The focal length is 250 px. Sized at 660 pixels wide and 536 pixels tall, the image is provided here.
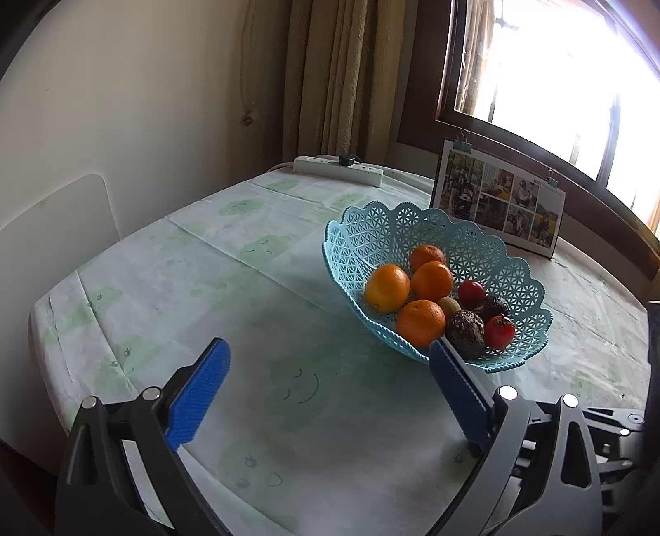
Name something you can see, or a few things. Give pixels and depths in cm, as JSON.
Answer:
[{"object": "tabletop", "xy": [247, 297], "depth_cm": 21.1}, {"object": "light-blue lattice basket", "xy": [371, 231], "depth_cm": 26.4}]

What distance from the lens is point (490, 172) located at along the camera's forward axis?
33.8 cm

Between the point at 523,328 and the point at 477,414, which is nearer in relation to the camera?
the point at 477,414

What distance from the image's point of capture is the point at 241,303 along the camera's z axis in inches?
8.10

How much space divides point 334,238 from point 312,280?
0.159 ft

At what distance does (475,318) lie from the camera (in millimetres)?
165

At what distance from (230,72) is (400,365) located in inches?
31.37

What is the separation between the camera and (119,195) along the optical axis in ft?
1.40

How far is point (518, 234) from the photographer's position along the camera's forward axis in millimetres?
361

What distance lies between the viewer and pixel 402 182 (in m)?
0.53

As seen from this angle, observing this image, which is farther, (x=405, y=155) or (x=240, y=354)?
(x=405, y=155)

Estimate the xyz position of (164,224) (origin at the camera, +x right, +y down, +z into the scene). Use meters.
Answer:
(-0.223, -0.063, 0.292)

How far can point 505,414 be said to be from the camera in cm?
5.5

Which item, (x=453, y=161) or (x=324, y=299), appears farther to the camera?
(x=453, y=161)

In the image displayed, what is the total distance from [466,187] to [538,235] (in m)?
0.18

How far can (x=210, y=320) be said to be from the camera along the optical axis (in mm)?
186

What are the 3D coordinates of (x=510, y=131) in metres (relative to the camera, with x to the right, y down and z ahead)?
(0.652, -0.496, 0.628)

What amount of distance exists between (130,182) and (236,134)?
1.171ft
